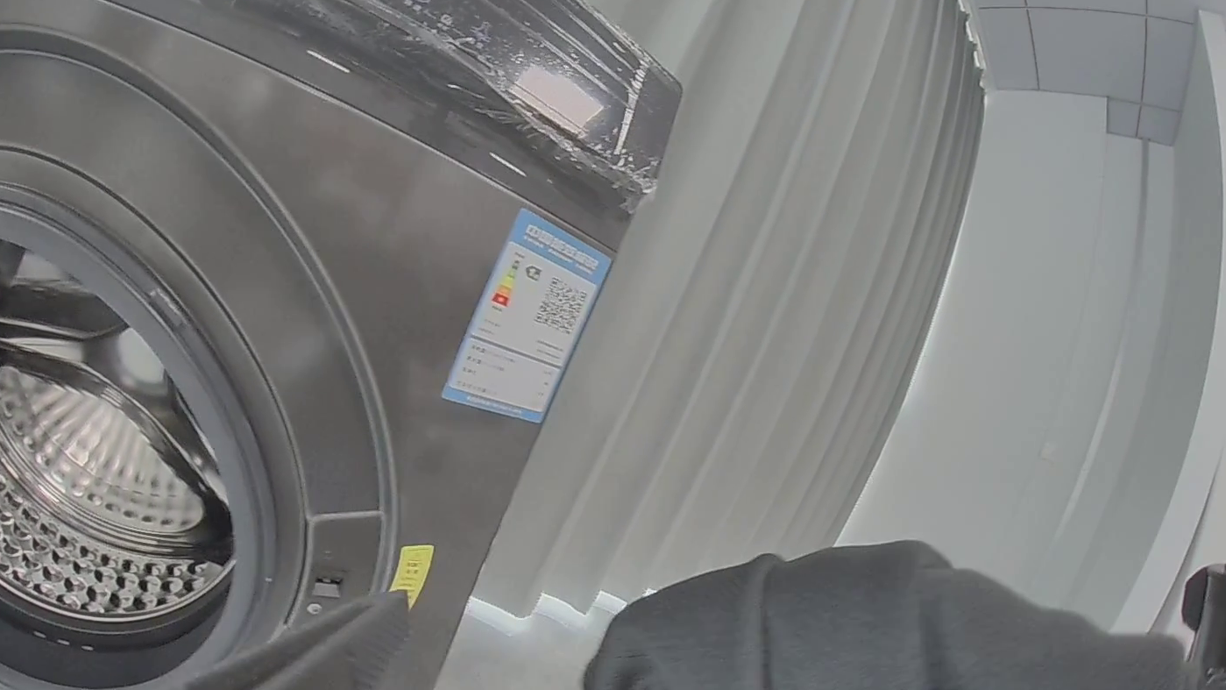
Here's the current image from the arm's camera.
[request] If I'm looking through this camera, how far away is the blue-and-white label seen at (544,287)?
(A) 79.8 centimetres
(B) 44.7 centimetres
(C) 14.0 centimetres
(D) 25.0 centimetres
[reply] D
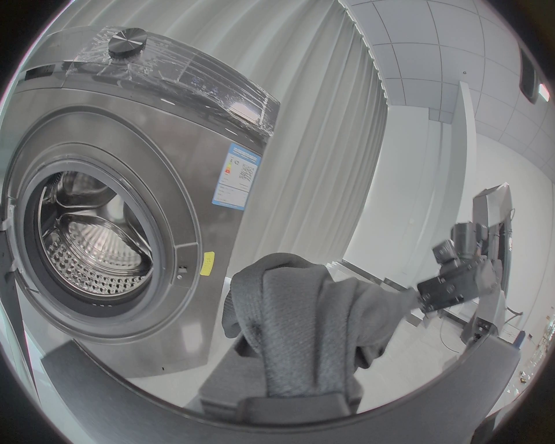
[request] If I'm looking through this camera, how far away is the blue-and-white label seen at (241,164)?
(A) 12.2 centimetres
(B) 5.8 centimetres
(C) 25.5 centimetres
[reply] C
